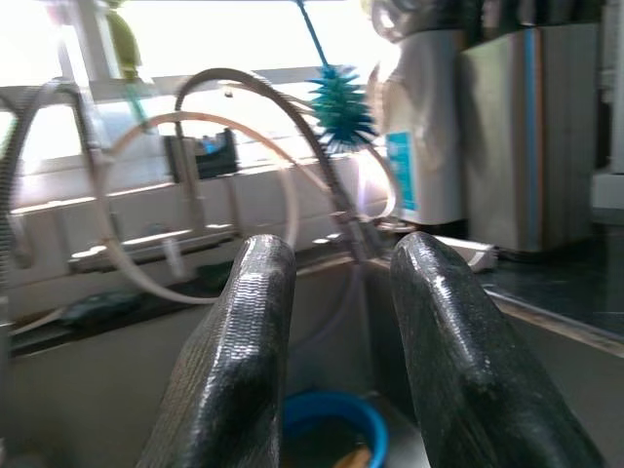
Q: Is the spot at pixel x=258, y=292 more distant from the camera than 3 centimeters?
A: yes
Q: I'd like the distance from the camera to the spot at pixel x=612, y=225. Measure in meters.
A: 0.464 meters
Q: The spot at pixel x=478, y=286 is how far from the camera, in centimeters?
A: 7.4 centimeters
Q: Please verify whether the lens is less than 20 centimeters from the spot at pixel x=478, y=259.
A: no
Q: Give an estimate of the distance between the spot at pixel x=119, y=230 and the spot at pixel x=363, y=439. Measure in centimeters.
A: 37.4 centimeters
